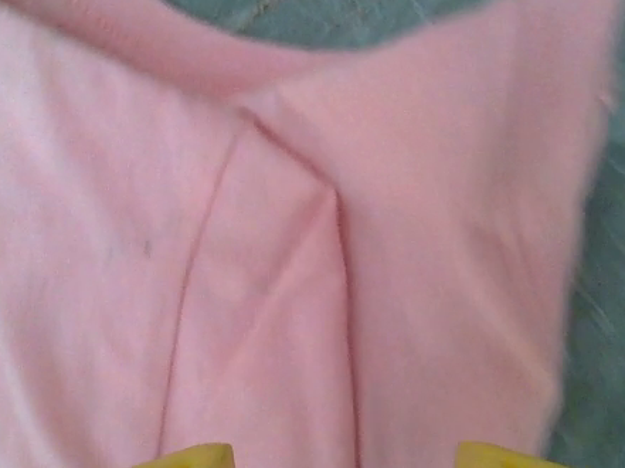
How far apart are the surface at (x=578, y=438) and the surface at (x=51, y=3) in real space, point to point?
Around 0.171 m
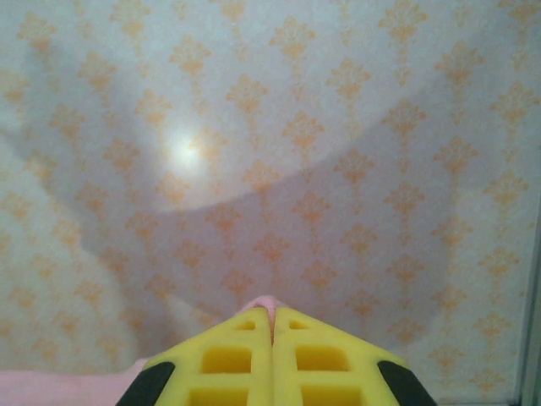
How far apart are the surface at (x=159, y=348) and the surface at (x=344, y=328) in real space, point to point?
Around 0.361 m
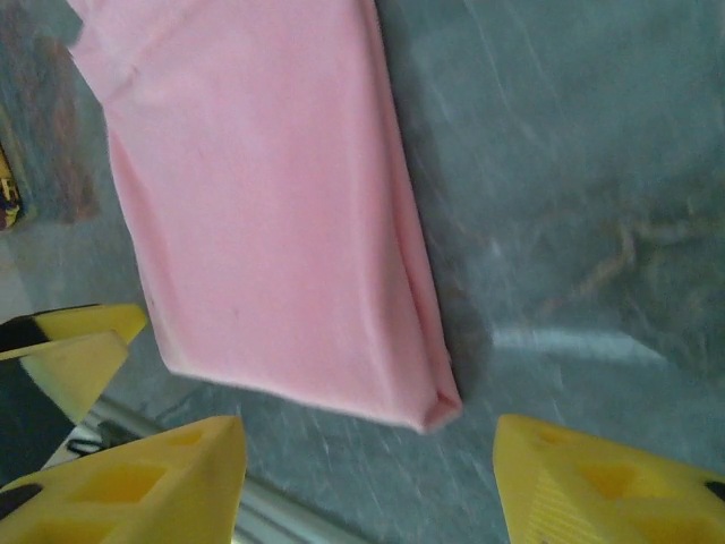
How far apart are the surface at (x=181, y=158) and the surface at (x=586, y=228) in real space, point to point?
Around 0.167 m
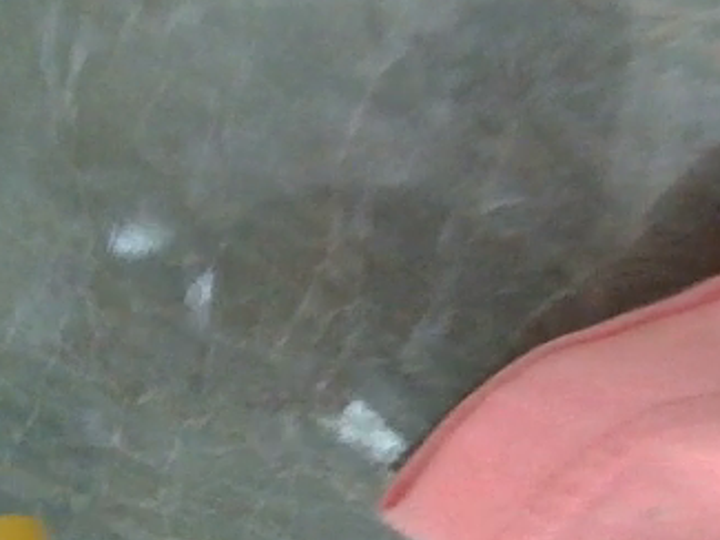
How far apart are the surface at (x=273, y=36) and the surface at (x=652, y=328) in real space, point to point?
Around 0.070 m
